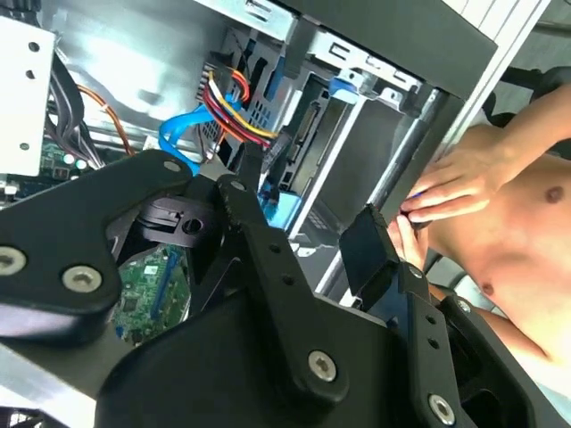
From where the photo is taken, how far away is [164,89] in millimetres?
307

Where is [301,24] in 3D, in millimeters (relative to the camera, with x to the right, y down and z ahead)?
(8, -84, 157)

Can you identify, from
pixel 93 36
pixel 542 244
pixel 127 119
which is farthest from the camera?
pixel 542 244

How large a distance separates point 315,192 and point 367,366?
16.9 centimetres

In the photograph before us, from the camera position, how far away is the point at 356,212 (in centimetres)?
26.2

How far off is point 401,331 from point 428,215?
1.428 ft

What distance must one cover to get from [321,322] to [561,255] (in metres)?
0.72

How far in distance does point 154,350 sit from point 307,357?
0.03m

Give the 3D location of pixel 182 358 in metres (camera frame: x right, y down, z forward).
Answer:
(-0.017, 0.025, 0.060)

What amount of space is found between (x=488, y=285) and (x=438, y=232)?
0.16 metres

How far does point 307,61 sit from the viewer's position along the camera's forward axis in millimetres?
200

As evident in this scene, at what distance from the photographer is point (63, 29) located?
0.832 feet

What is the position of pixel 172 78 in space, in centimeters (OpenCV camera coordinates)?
(-9.6, -11.6, 30.4)

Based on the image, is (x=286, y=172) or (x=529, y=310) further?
(x=529, y=310)

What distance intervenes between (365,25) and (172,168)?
0.12m

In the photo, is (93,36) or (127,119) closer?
(93,36)

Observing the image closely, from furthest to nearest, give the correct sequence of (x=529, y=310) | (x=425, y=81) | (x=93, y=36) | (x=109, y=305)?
(x=529, y=310) > (x=93, y=36) > (x=425, y=81) > (x=109, y=305)

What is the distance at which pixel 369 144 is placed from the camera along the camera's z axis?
0.27 meters

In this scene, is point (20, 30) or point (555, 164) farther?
point (555, 164)

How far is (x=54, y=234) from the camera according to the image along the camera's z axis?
65 mm

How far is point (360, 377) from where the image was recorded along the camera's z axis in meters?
0.07

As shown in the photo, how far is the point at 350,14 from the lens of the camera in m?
0.16

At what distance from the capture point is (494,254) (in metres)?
0.71
